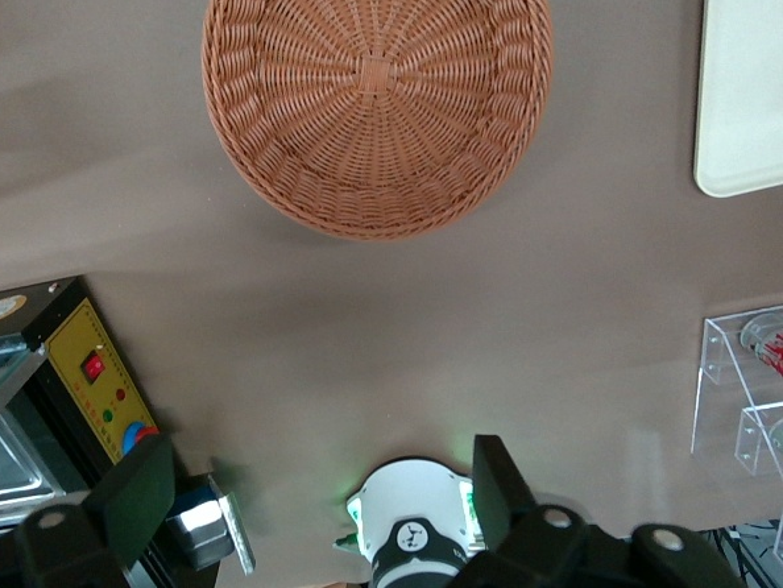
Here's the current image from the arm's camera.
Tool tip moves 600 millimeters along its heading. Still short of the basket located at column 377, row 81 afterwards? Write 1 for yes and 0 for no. 0
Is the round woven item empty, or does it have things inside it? The round woven item is empty.
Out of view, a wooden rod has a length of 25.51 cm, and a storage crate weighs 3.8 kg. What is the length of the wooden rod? 25.51 cm
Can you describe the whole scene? A round wicker basket and a white tray with rounded corners sit on a plain greyish-brown surface. A black machine with a yellow control panel is at the lower left, and a clear acrylic holder is at the right edge. Black gripper parts and a white device with a green glow show along the bottom.
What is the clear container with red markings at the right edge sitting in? A clear acrylic holder
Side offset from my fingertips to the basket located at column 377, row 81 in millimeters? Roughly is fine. About 26 millimeters right.
